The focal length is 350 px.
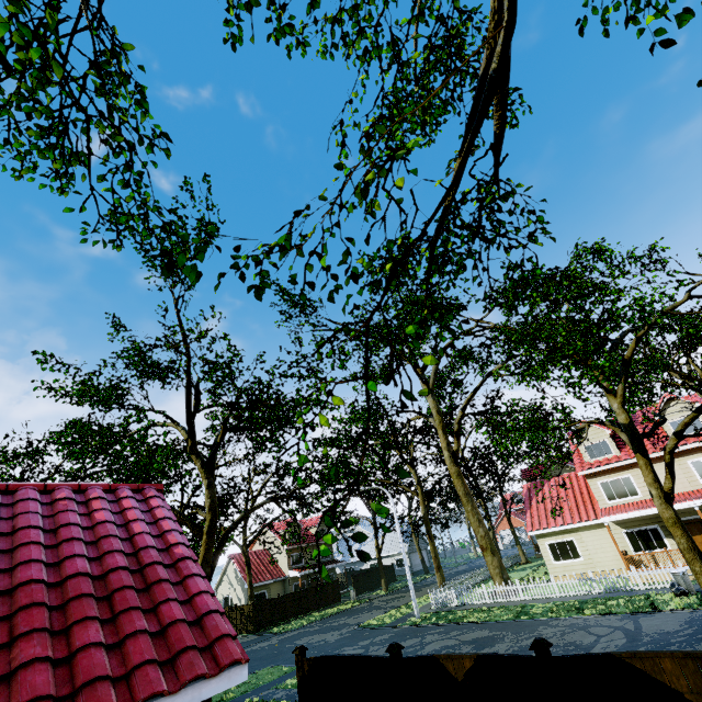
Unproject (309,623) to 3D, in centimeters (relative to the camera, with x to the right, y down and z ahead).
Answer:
(-352, 2336, 3008)

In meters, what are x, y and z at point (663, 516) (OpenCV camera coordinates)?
(8.75, 4.63, 9.84)

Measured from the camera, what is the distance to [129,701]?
4.14 m

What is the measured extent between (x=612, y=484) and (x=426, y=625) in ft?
49.8

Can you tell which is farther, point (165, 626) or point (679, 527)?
point (679, 527)

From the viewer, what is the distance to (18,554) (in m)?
5.32

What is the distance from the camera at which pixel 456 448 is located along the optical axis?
1131 inches

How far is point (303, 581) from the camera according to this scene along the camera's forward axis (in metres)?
42.1

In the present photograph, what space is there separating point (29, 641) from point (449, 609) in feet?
85.9

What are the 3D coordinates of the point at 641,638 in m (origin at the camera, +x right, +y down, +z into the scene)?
(10.64, 10.56, 12.88)

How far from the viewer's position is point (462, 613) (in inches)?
869

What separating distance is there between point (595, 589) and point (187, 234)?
92.5 ft

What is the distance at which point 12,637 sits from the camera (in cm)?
427

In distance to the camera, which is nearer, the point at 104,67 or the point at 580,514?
the point at 104,67

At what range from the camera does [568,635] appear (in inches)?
579

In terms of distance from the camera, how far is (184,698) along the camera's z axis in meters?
4.51

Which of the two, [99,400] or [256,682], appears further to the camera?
[256,682]

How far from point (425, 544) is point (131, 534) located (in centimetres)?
5759

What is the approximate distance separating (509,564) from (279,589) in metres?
25.8

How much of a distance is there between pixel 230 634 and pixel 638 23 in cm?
1017

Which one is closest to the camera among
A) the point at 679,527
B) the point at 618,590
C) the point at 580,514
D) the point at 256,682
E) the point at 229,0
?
the point at 229,0

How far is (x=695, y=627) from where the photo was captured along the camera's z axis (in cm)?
1284

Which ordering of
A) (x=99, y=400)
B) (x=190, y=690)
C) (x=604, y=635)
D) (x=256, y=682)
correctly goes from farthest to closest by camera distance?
(x=256, y=682) → (x=604, y=635) → (x=99, y=400) → (x=190, y=690)
